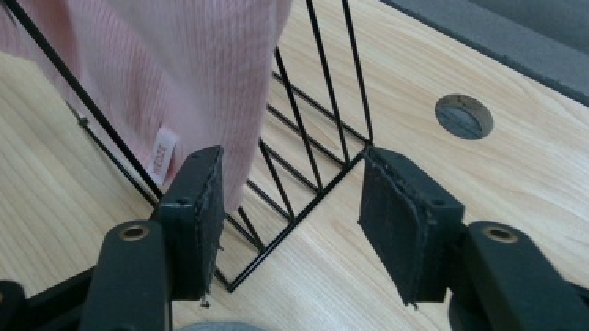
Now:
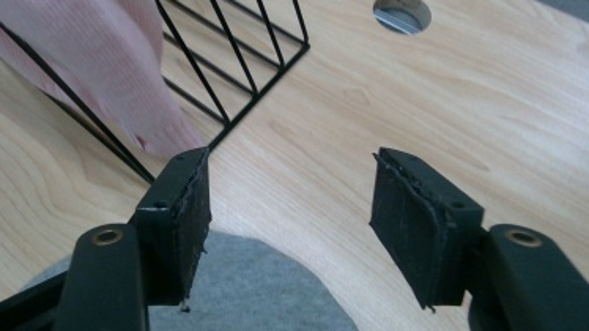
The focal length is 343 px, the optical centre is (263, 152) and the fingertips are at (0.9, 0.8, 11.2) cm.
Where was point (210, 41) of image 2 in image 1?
[284, 137]
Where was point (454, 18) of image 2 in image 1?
[516, 125]
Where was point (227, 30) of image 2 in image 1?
[301, 127]
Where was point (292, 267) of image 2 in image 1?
out of view
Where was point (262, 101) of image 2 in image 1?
[326, 199]
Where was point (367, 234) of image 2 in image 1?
out of view
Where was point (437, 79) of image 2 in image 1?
[500, 190]
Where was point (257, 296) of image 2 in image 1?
out of view
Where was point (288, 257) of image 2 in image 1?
out of view
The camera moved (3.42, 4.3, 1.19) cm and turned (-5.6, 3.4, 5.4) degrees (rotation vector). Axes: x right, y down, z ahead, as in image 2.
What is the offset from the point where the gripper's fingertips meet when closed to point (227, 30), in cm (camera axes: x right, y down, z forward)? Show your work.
Match in image 1: (301, 127)
Lens distortion: small
Corrected for the turn = (301, 127) rotated by (5.6, -3.4, -5.4) degrees = (277, 91)
Shift in y = 91 - 30 = 61 px
Pixels from centre = 91 - 152 = -61 px
Depth = (focal length * move down - pixels from centre * move ahead) / shift = (343 * 4.3 - (-61) * 1.19) / 61 = (1474.9 - (-72.59)) / 61 = 1547.49 / 61 = 25.4 cm
Right of the camera = (x - centre x) * depth / focal length = (227 - 263) * 25.4 / 343 = -2.7 cm
Down from the camera = (y - centre y) * depth / focal length = (30 - 152) * 25.4 / 343 = -9.0 cm
From the fingertips = (right, down, depth) - fingertips = (-2.7, -9.0, 25.4) - (0.9, 0.8, 11.2) = (-3.6, -9.8, 14.2) cm
Between the fingers? no
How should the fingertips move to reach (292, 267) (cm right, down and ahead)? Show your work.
Match in image 1: out of view, so can't triangulate
Depth: about 19.6 cm
Right of the camera = (x - centre x) * depth / focal length = (292 - 263) * 19.6 / 343 = 1.7 cm
Down from the camera = (y - centre y) * depth / focal length = (267 - 152) * 19.6 / 343 = 6.6 cm
From the fingertips = (right, down, depth) - fingertips = (1.7, 6.6, 19.6) - (0.9, 0.8, 11.2) = (0.8, 5.8, 8.4) cm
Between the fingers? no
